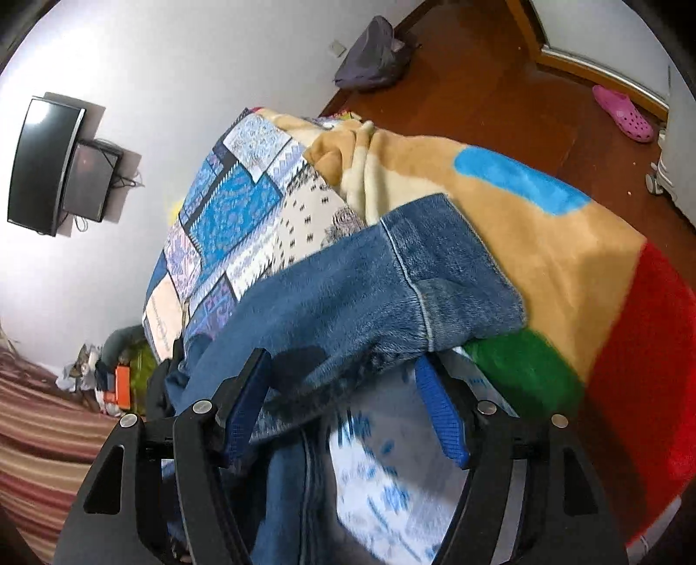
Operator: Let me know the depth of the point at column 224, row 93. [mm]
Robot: 983
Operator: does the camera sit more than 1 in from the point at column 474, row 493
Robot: Yes.
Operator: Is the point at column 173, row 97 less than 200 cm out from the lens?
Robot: Yes.
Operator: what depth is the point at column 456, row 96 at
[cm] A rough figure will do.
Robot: 77
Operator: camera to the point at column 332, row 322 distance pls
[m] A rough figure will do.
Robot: 0.12
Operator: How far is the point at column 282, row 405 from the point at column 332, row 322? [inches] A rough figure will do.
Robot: 2
